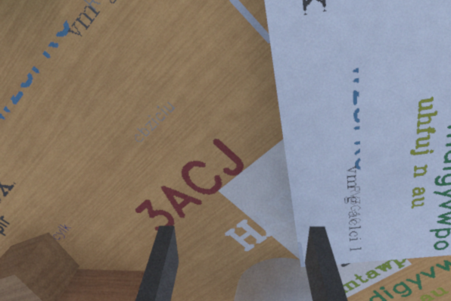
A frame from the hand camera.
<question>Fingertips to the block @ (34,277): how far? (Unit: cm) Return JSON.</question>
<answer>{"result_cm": 11.8}</answer>
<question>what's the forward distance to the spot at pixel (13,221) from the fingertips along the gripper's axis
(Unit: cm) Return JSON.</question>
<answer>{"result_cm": 4.5}</answer>
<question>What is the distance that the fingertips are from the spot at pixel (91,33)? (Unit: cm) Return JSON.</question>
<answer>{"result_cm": 10.3}</answer>
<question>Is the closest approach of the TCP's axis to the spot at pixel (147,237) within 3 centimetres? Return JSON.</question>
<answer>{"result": false}</answer>
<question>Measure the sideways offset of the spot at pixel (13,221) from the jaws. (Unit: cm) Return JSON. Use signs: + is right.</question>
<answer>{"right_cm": -12.8}</answer>
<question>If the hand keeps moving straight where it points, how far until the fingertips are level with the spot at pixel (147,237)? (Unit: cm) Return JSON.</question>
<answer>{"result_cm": 4.1}</answer>
